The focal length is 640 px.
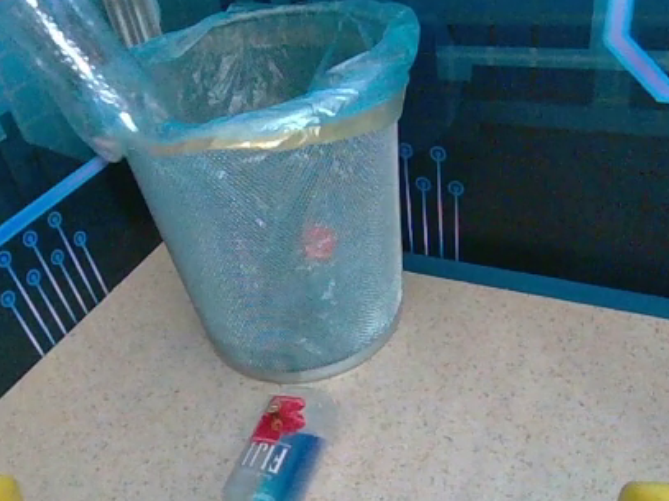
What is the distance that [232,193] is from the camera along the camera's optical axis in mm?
476

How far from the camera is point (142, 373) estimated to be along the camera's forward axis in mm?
657

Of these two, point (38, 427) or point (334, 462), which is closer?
point (334, 462)

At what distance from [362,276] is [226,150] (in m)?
0.190

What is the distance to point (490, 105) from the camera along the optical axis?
2.036 feet

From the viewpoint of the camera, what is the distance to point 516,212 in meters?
0.678

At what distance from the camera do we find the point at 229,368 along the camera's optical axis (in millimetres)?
647

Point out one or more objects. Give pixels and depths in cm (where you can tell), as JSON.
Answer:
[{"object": "clear bottle", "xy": [27, 18]}, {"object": "bin", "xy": [273, 250], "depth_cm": 51.9}, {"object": "blue-capped bottle", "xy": [268, 482], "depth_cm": 47.2}]

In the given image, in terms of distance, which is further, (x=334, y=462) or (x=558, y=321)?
(x=558, y=321)

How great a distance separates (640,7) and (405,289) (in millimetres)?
342

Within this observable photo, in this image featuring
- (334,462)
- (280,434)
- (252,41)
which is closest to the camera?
(280,434)

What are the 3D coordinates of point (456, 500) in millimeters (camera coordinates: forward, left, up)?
(497, -95, -196)

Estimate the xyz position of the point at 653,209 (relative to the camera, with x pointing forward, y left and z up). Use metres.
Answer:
(0.611, -0.297, 0.038)

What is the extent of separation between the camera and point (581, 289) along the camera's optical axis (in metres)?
0.678

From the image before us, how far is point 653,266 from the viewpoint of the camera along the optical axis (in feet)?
2.121

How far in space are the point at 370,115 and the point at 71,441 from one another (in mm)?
414

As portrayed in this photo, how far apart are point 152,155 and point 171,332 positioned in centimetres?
29.6

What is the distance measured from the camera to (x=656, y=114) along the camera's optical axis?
1.833 feet
